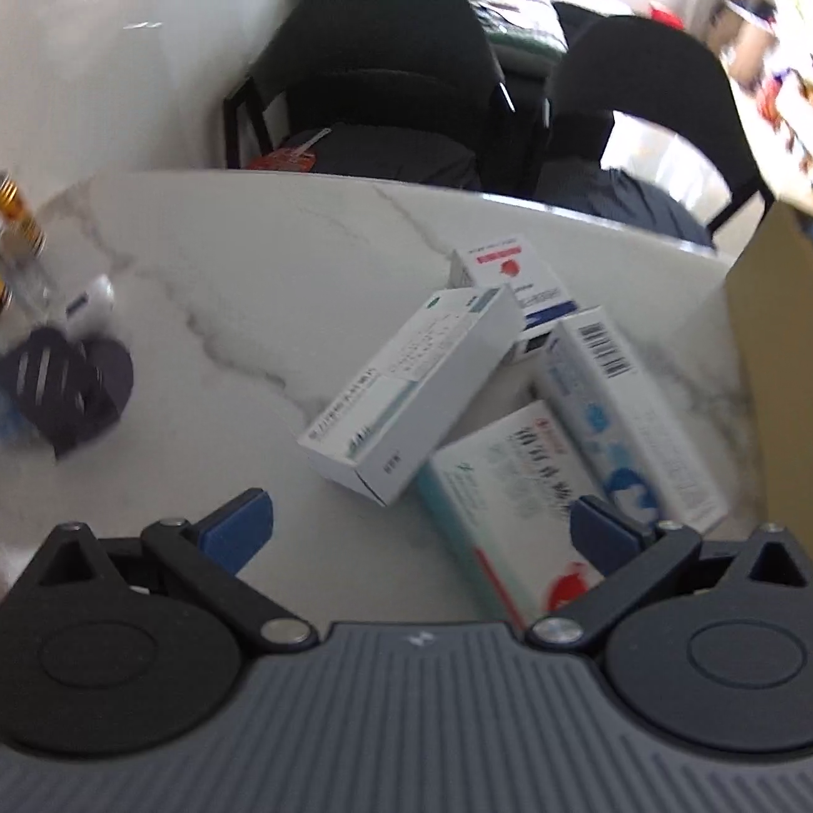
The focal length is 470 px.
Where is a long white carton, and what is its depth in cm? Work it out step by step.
Pixel: (499, 489)
Endpoints: (455, 554), (590, 476)
Size in pixels = sqrt((590 - 455)**2 + (554 - 476)**2) = 156 px
True size ~ 7.9 cm
Distance from the camera = focal length * true size / size in pixels = 470 * 7.9 / 156 = 23.8 cm
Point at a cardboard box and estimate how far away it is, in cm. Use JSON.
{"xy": [649, 469], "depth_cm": 19.1}
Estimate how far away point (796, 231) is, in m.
0.250
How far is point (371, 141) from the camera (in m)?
0.896
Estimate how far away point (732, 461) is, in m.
0.280
